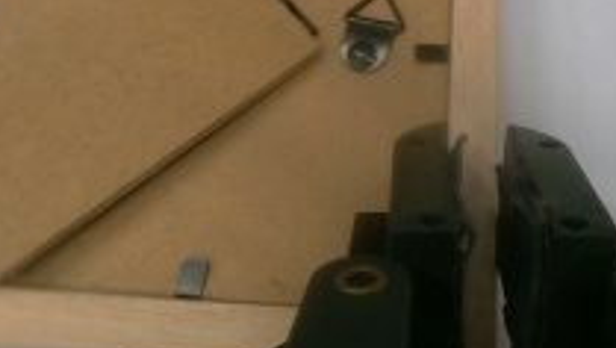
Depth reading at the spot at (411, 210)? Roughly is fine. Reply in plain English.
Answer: 78 millimeters or so.
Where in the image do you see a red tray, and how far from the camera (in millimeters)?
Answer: This photo doesn't show any red tray.
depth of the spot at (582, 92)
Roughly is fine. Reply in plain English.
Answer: Estimated at 145 millimeters.
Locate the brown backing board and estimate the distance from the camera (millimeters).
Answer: (66, 110), 111 millimeters
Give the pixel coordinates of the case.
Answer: I can't spot any case.
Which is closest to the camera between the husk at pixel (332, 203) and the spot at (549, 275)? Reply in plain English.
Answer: No husk in view, so I can't say.
